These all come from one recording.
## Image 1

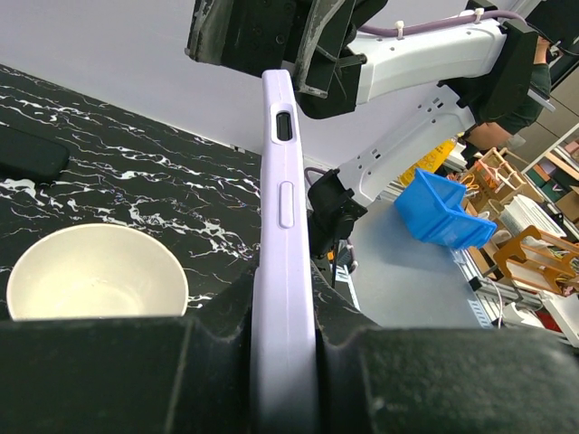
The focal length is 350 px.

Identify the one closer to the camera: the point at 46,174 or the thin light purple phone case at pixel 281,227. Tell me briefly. Closer: the thin light purple phone case at pixel 281,227
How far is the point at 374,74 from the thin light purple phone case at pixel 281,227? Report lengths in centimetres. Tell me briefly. Somewhere around 31.7 centimeters.
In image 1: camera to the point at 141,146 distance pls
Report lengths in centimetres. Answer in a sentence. The camera is 61.0 centimeters from the point at 141,146.
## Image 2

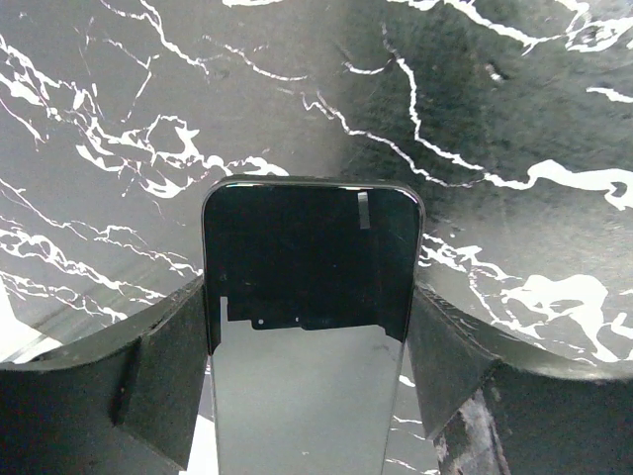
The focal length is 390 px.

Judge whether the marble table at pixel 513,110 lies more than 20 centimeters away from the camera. no
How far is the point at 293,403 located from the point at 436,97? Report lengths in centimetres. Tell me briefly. 13.1 centimeters or so.
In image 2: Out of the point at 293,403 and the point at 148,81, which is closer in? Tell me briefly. Closer: the point at 293,403
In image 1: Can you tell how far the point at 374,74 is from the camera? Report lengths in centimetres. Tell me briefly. 35.4 centimeters or so.
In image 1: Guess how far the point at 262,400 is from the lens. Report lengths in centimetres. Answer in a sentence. I'd say 6.2 centimeters.
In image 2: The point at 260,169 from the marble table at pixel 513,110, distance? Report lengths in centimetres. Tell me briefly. Looks like 11.8 centimeters.
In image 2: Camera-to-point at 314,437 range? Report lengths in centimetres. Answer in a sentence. The camera is 14.9 centimeters from the point at 314,437.
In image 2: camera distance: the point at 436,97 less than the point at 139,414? no
